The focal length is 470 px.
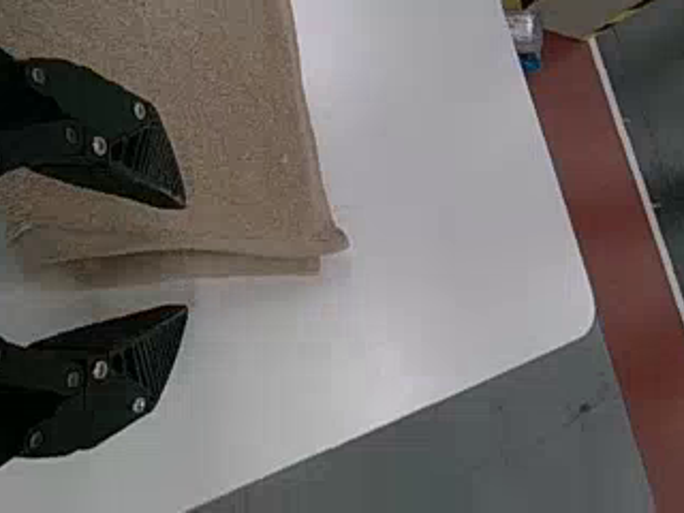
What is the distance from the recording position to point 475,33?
0.438 metres

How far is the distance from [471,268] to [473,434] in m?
1.234

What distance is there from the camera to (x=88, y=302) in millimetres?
208

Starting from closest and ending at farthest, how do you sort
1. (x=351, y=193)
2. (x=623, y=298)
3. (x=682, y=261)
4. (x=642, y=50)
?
1. (x=351, y=193)
2. (x=623, y=298)
3. (x=682, y=261)
4. (x=642, y=50)

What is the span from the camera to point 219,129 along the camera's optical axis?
0.838 ft

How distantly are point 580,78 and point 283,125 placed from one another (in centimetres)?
275.3

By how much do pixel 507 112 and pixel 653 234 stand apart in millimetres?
2589

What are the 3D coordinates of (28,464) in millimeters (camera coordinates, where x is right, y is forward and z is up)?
(-123, 182, -82)

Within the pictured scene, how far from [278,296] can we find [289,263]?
1.9 centimetres

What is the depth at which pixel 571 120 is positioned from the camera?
7.606 ft

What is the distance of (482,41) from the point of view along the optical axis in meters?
0.440

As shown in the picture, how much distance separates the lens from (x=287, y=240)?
0.254 meters

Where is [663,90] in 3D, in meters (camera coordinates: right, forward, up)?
(2.270, 3.217, 1.171)

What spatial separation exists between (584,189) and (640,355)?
808mm

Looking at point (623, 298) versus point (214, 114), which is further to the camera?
point (623, 298)

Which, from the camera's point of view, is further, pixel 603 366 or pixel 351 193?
pixel 603 366

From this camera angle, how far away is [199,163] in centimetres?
24.5

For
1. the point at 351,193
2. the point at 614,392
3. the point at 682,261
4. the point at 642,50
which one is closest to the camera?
the point at 351,193

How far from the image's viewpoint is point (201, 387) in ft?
0.738

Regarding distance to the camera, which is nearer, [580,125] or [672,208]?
[580,125]

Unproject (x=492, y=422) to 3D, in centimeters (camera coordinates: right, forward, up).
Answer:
(48.1, 147.5, -53.0)

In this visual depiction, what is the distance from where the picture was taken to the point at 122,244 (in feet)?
0.697

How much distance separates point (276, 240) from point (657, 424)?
2390mm
